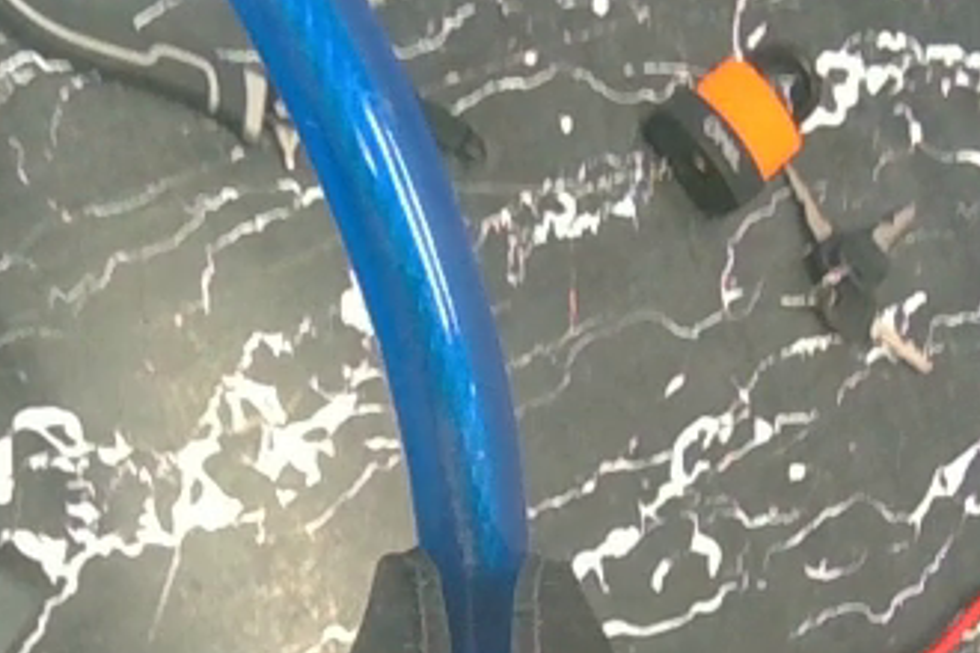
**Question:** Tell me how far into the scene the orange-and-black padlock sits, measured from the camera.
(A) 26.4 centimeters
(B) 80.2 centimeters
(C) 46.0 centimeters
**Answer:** C

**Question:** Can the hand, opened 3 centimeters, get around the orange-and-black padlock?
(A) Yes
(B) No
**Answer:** B

